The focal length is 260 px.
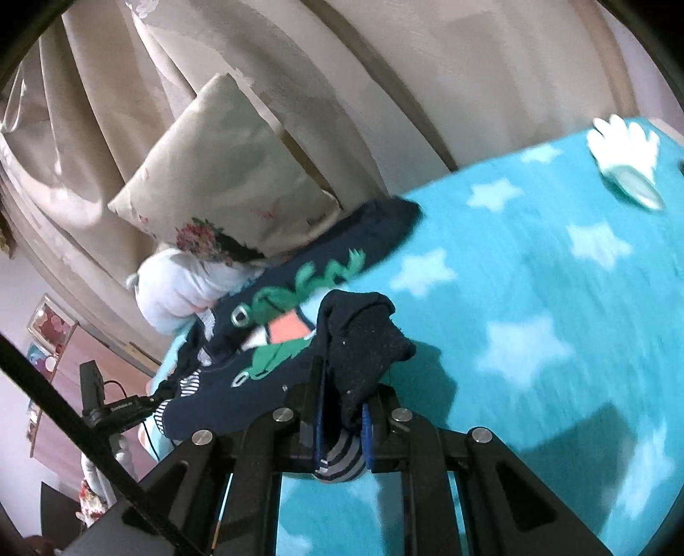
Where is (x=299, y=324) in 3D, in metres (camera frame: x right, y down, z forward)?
(-0.041, 0.035, 0.285)

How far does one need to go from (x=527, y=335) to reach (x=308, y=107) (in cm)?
31.8

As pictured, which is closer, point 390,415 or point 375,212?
point 390,415

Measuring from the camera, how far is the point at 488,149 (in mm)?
263

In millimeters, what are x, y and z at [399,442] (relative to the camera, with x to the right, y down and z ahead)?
(19, 46, 69)

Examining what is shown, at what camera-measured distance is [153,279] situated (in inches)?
18.52

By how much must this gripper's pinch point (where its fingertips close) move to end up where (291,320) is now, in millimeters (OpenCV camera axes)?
(-55, -5, 172)

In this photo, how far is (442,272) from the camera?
0.208 m

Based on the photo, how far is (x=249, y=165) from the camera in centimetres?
27.4

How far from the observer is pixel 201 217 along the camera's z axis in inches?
12.51

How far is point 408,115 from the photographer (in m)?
0.259

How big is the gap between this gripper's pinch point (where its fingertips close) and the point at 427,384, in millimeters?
68

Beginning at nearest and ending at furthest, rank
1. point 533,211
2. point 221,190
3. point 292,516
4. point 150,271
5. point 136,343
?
point 292,516, point 533,211, point 221,190, point 150,271, point 136,343

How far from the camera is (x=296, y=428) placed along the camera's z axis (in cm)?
7.6

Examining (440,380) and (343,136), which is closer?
(440,380)

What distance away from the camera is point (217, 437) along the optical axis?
0.068 metres

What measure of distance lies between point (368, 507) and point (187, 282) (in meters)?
0.499

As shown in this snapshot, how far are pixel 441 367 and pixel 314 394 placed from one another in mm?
104

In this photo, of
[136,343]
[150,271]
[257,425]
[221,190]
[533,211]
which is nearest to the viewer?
[257,425]

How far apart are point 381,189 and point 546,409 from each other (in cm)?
33.5

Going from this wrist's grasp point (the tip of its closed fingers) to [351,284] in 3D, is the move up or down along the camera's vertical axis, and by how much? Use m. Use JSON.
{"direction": "up", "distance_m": 0.046}

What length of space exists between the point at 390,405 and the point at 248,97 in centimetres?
32.6

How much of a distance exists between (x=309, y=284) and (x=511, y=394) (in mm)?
230

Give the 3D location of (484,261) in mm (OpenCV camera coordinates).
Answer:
(117, -26, 186)

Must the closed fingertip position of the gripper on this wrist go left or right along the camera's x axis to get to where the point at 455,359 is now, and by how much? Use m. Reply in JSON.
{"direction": "right", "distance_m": 0.076}

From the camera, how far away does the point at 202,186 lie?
27.8cm
